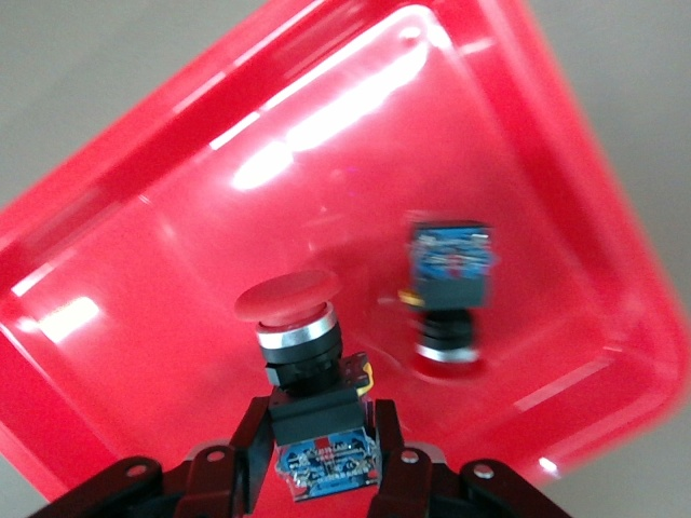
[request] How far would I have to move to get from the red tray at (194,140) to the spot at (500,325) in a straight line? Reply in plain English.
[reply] It comes to 7.4 inches.
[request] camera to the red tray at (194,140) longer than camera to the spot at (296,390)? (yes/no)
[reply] Yes.
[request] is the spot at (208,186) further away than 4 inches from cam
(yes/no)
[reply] Yes.
